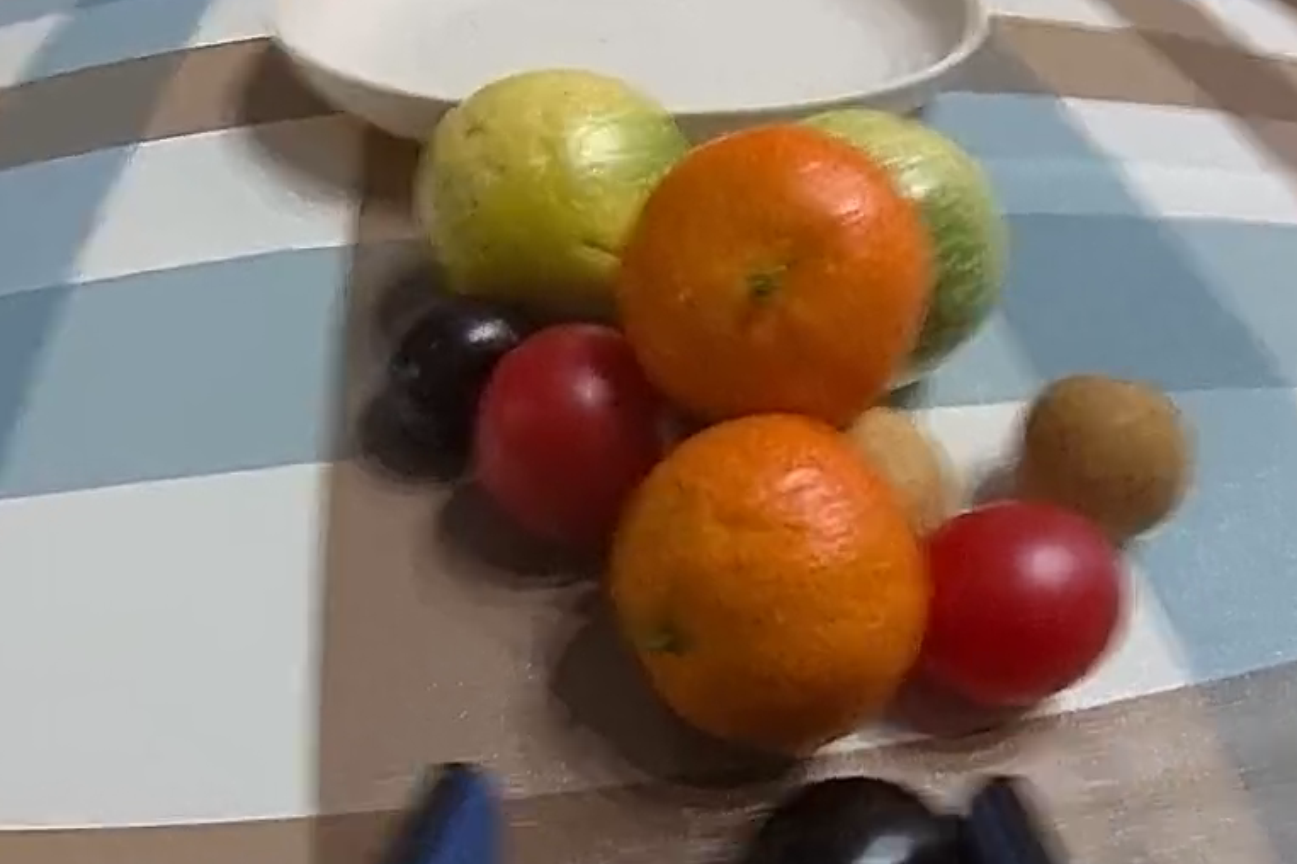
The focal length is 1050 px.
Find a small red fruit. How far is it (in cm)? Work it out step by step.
Pixel: (1024, 616)
Edge pixels: (1017, 704), (1030, 502)
Span in pixels = sqrt((1030 - 1017)**2 + (704 - 502)**2) = 202 px
Real span ~ 2.7 cm
Depth = focal length * real span / span in pixels = 1050 * 2.7 / 202 = 14.0 cm
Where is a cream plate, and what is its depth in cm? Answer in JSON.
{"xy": [750, 2], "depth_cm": 30.2}
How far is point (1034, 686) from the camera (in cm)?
13.4
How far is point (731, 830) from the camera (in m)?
0.133
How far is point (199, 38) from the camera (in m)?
0.282
